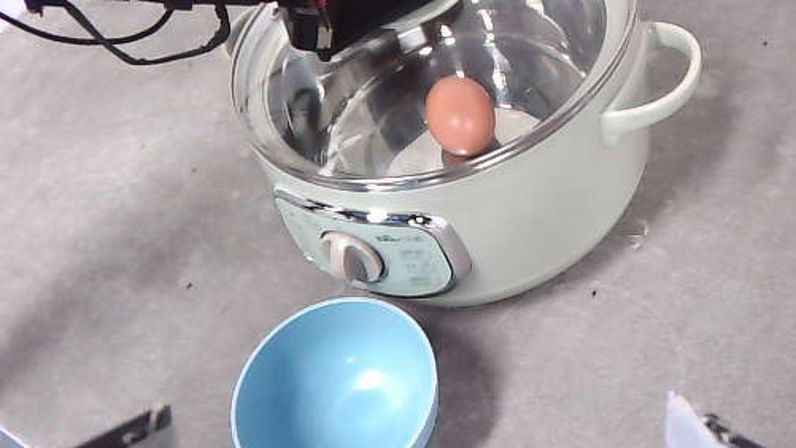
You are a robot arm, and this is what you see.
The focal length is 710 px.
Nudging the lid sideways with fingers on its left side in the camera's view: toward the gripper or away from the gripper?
away from the gripper
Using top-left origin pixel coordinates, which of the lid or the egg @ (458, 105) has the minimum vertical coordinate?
the lid
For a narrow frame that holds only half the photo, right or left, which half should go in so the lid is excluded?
left
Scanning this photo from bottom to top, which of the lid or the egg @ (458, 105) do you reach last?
the lid
